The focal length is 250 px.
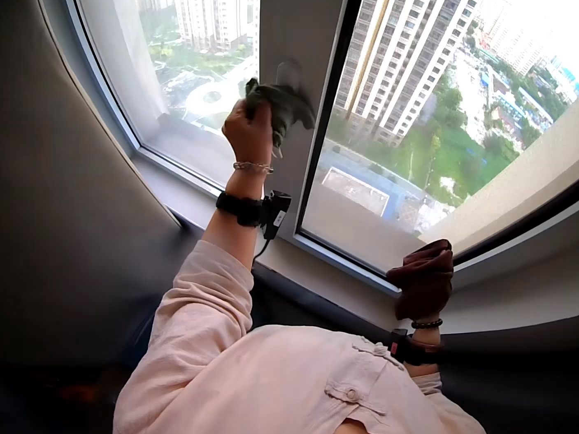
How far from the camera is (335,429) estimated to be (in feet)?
0.518

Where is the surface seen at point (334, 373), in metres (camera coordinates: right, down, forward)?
(0.043, 0.158, 0.218)

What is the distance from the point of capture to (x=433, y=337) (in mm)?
335

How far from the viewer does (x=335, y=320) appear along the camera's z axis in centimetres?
104.4

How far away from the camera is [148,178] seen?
0.923 m

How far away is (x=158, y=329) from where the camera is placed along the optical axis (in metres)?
0.255

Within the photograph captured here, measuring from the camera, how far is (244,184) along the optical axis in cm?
32.2

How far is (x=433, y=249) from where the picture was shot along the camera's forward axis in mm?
398

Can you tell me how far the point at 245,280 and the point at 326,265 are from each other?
0.525 meters

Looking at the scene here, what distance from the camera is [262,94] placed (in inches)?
11.83

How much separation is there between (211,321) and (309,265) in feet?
1.999

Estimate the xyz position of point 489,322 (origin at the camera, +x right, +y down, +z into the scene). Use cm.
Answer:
(49.5, 25.5, 43.7)

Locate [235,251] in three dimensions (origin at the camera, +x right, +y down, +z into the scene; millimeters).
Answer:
(-71, 44, 321)

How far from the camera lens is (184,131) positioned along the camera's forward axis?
1.061 meters
